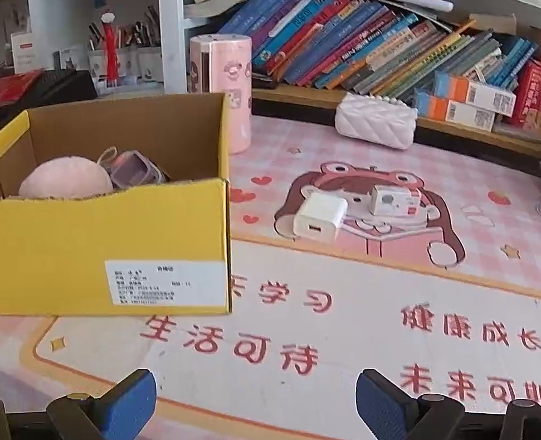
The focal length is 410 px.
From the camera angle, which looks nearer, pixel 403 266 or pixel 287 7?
pixel 403 266

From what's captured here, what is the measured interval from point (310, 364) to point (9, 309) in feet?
0.815

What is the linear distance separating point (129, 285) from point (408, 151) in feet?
1.590

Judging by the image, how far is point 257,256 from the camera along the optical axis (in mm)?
380

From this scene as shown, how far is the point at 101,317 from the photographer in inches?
11.99

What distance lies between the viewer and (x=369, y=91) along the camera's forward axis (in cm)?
72.9

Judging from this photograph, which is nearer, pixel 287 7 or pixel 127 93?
pixel 287 7

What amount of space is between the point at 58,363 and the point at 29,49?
0.924 meters

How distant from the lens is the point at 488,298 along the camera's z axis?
345 millimetres

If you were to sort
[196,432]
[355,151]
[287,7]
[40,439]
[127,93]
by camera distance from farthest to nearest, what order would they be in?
[127,93] > [287,7] > [355,151] > [196,432] > [40,439]

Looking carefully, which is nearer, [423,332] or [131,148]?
[423,332]

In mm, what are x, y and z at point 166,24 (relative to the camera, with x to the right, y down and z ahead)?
(-180, -356, 674)

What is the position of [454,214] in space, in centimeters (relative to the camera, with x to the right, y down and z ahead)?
(22.3, -1.2, 47.2)

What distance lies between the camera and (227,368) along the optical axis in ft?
0.891

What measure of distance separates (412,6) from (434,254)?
47.7 centimetres

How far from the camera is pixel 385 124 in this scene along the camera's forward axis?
59.6 cm

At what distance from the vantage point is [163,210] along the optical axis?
25.5 centimetres

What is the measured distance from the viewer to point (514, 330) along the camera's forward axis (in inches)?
12.21

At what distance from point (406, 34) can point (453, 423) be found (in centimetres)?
72.2

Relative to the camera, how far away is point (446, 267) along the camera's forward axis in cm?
38.0

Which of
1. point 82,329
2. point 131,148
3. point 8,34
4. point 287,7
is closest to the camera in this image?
point 82,329

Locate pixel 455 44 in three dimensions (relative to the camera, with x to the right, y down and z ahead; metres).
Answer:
(0.323, -0.316, 0.636)

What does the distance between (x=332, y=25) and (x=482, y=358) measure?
2.002 feet
